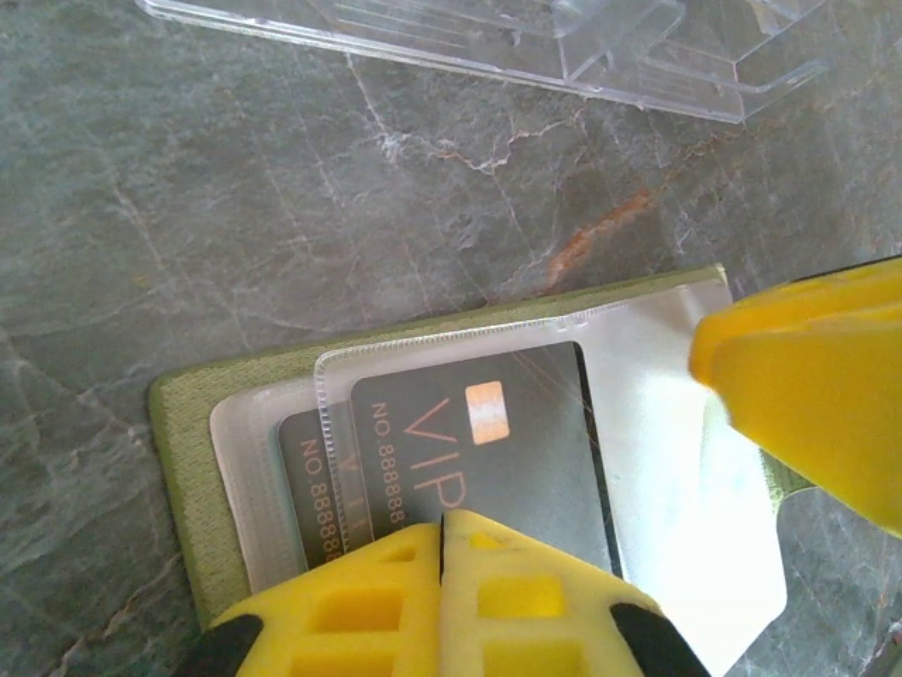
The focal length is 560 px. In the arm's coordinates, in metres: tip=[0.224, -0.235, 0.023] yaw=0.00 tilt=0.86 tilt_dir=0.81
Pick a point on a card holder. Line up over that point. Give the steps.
Card holder: pixel (183, 423)
Spot straight below the gripper: (403, 531)
Error right in the image ≈ -0.040 m
Error up in the image ≈ 0.021 m
Image right, in the arm's axes = (cos(yaw), sin(yaw)) = (cos(0.00), sin(0.00)) = (1.000, 0.000)
Image up, in the arm's axes = (-sin(yaw), cos(yaw)) = (0.000, 1.000)
Move = error right * image right + error up * image up = -0.040 * (1.000, 0.000) + 0.021 * (0.000, 1.000) = (-0.040, 0.021) m
New position = tip + move = (0.224, -0.235) + (-0.040, 0.021) = (0.184, -0.214) m
Distance to move = sqrt((-0.040)^2 + 0.021^2) = 0.045 m
Lined up to begin with (within 0.02 m)? 0.045 >= 0.02, so no
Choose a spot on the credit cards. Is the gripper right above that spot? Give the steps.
Credit cards: pixel (479, 452)
Spot straight below the gripper: (403, 531)
Error right in the image ≈ 0.010 m
Error up in the image ≈ 0.015 m
Image right, in the arm's axes = (cos(yaw), sin(yaw)) = (cos(0.00), sin(0.00)) = (1.000, 0.000)
Image up, in the arm's axes = (-sin(yaw), cos(yaw)) = (0.000, 1.000)
Move = error right * image right + error up * image up = 0.010 * (1.000, 0.000) + 0.015 * (0.000, 1.000) = (0.010, 0.015) m
New position = tip + move = (0.224, -0.235) + (0.010, 0.015) = (0.234, -0.220) m
Distance to move = sqrt(0.010^2 + 0.015^2) = 0.018 m
Lined up (within 0.02 m)? 0.018 < 0.02, so yes
